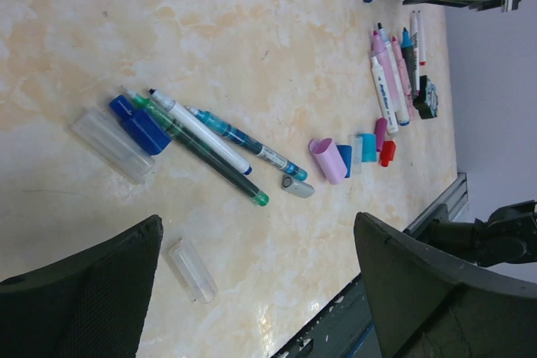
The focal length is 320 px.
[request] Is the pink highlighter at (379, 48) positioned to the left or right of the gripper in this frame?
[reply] Right.
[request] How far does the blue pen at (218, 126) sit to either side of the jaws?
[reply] Left: 2.6 cm.
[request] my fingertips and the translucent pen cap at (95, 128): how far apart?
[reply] 8.8 cm.
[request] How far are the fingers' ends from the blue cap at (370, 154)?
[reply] 24.2 cm.
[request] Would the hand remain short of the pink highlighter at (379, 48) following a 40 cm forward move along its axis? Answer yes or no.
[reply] No.
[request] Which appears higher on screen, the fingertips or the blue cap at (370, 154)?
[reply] The blue cap at (370, 154).
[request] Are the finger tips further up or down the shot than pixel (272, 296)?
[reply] Up.
